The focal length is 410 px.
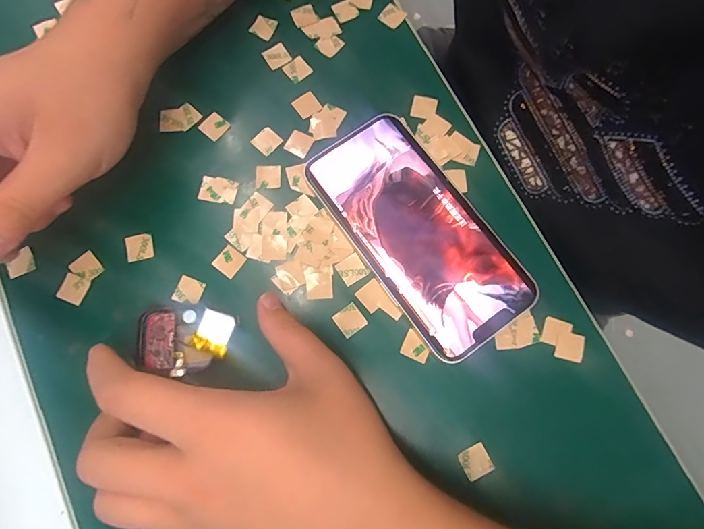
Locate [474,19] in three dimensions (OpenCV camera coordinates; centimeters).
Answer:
(8.2, -16.4, 27.6)

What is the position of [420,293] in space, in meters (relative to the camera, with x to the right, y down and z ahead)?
(0.038, 0.016, 0.231)

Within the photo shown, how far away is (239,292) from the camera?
0.239m

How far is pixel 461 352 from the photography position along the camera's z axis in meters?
0.224

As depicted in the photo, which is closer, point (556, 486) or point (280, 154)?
point (556, 486)

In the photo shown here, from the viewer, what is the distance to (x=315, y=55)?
0.906 ft

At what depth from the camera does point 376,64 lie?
27.6 centimetres

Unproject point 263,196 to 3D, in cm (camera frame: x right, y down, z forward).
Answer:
(-5.4, -4.1, 25.3)

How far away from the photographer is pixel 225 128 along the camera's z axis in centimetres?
26.4

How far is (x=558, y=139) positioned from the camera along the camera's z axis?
0.249 m

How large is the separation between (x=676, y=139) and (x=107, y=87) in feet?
0.840

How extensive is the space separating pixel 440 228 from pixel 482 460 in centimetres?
12.8

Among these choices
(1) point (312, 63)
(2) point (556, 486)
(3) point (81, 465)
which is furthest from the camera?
(1) point (312, 63)

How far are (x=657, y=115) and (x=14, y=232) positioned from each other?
0.289 metres

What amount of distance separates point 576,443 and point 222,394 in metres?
0.188

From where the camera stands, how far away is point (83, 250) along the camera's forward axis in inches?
9.61

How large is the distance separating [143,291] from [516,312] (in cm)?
21.2

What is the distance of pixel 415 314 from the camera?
229 millimetres

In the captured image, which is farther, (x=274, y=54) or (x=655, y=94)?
(x=274, y=54)

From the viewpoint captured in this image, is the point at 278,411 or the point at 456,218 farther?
the point at 456,218

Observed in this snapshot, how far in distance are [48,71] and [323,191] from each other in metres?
0.138

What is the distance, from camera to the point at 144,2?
0.207m

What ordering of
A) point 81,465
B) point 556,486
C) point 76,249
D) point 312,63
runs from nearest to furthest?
point 81,465 → point 556,486 → point 76,249 → point 312,63
